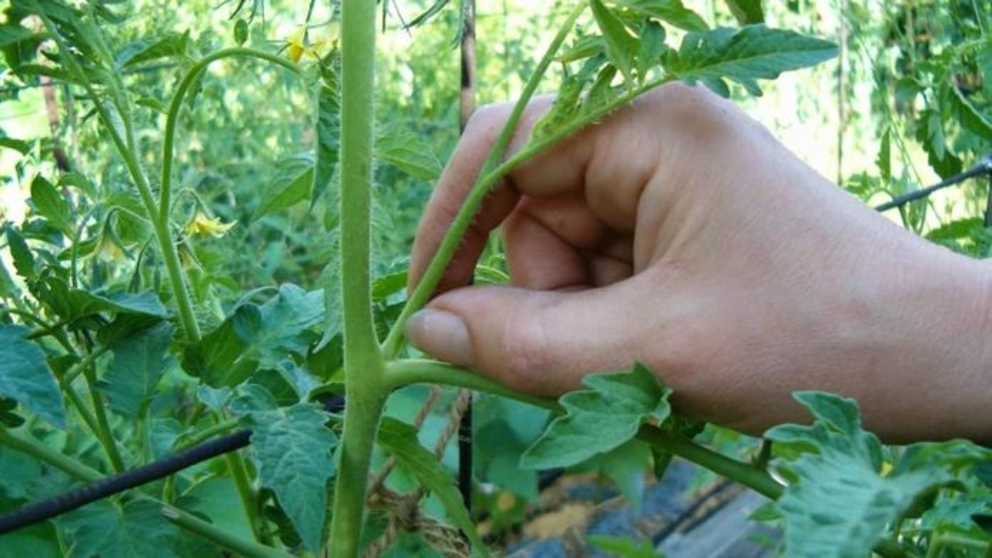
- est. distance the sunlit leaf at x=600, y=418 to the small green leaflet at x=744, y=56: 8.6 centimeters
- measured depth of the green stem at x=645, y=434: 43.9 centimeters
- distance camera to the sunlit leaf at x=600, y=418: 40.2 centimeters
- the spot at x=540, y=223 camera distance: 50.8 centimeters
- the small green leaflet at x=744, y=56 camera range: 41.3 centimeters
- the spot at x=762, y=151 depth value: 43.3 centimeters
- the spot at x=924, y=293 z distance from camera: 43.1 centimeters
